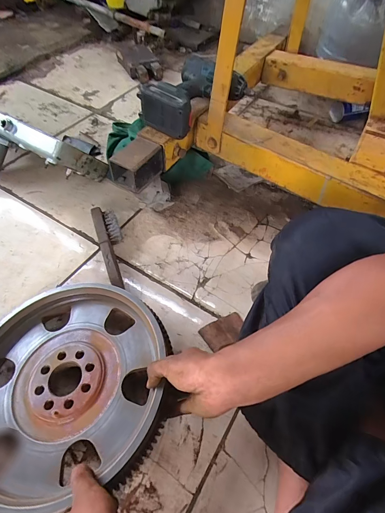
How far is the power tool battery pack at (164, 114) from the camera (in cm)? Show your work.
Edge pixels: (165, 82), (165, 135)
Actual span ~ 11.0 cm
Span in pixels = 135 - 82 = 53 px
Focal length ~ 290 px
Depth = focal length * actual span / span in pixels = 290 * 11.0 / 53 = 60.2 cm
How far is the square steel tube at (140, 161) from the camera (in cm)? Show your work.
Edge pixels: (114, 182), (161, 145)
Actual span ~ 12.7 cm
Span in pixels = sqrt((161 - 114)**2 + (182 - 145)**2) = 60 px
Depth = focal length * actual span / span in pixels = 290 * 12.7 / 60 = 61.4 cm
